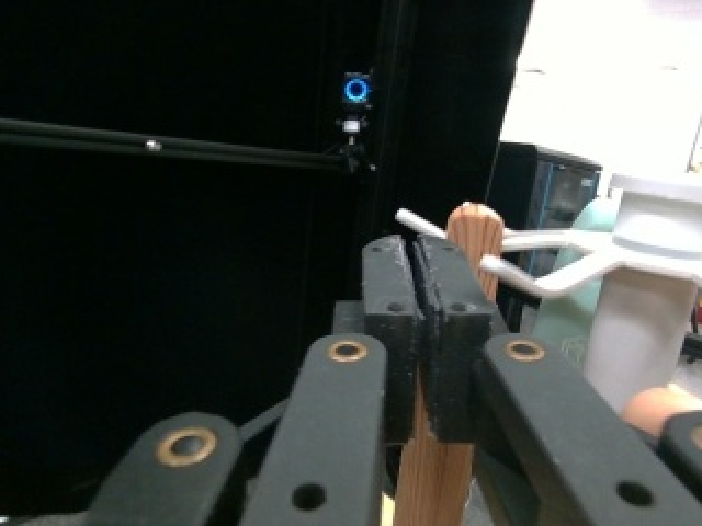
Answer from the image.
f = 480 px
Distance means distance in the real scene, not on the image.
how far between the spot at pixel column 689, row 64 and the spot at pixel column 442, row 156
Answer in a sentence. The estimated distance from the spot at pixel column 442, row 156 to the spot at pixel column 689, row 64 is 4.23 metres.
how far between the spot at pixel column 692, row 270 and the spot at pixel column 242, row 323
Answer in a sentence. The estimated distance from the spot at pixel column 242, row 323 to the spot at pixel column 692, row 270 is 1.28 metres.
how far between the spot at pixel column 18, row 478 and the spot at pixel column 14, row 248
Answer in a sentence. The estimated distance from the spot at pixel column 14, row 248 to the spot at pixel column 18, row 478 is 0.51 metres.
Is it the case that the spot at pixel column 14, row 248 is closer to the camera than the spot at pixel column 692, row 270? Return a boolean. False
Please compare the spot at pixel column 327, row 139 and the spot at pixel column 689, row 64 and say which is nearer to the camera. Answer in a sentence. Of the spot at pixel column 327, row 139 and the spot at pixel column 689, row 64, the lower depth value goes to the spot at pixel column 327, row 139.
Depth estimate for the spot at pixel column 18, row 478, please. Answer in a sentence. The camera sees the spot at pixel column 18, row 478 at a depth of 1.06 metres.
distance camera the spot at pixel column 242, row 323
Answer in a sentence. Looking through the camera, the spot at pixel column 242, row 323 is about 1.31 metres away.
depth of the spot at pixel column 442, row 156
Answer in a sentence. Looking through the camera, the spot at pixel column 442, row 156 is about 1.30 metres away.
